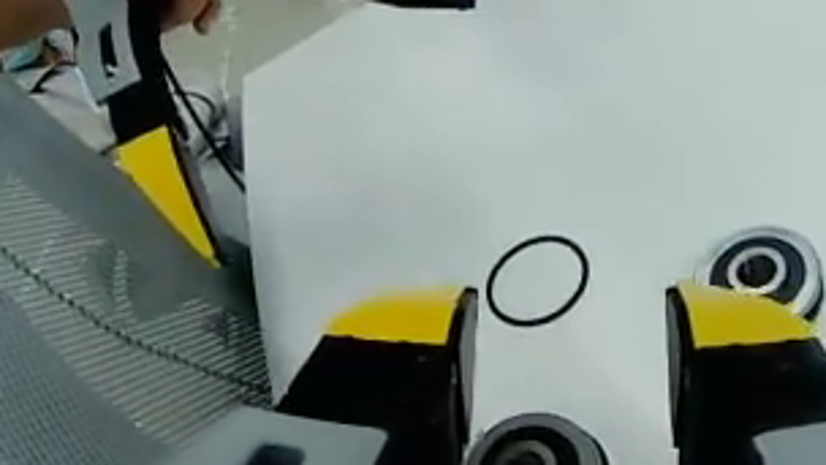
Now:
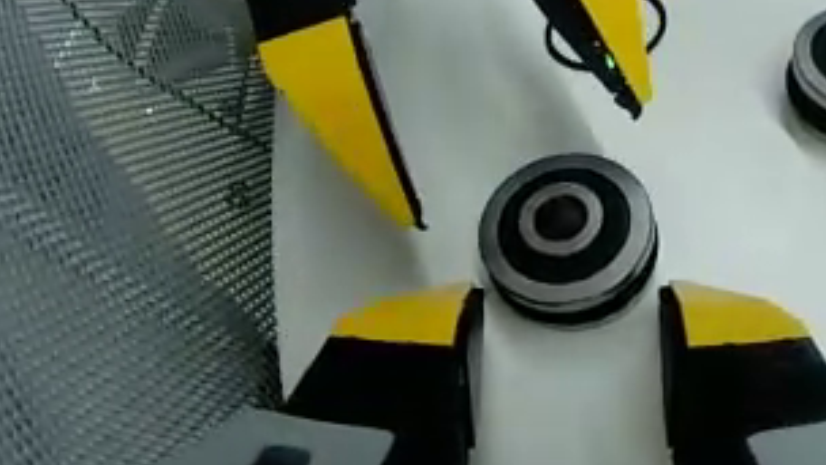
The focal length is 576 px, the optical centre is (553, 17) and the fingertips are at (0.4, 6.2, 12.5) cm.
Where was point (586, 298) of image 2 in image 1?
out of view
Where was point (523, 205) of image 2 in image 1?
[494, 462]
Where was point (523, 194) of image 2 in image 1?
[493, 451]
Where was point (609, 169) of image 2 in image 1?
[558, 424]
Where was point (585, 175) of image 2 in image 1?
[540, 432]
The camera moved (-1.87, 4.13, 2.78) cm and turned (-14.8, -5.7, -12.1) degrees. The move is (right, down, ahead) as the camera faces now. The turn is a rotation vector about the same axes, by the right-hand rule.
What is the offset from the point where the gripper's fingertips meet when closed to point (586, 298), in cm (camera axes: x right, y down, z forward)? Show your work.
Match in image 1: out of view, so can't triangulate
Depth: about 11.2 cm
Right of the camera: about 0.7 cm
Down from the camera: about 6.0 cm
Offset = (right, down, depth) - fingertips = (0.7, 6.0, 11.2) - (0.4, 6.2, 12.5) = (0.3, -0.2, -1.3) cm
Between the fingers? yes
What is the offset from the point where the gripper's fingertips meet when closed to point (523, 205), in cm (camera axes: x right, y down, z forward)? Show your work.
Match in image 1: (494, 462)
Lens distortion: too large to triangulate
Depth: about 13.1 cm
Right of the camera = (x - centre x) * depth / focal length = (523 - 553) * 13.1 / 576 = -0.7 cm
Down from the camera = (y - centre y) * depth / focal length = (205 - 17) * 13.1 / 576 = 4.3 cm
Offset = (right, down, depth) - fingertips = (-0.7, 4.3, 13.1) - (0.4, 6.2, 12.5) = (-1.1, -1.9, 0.6) cm
Between the fingers? maybe
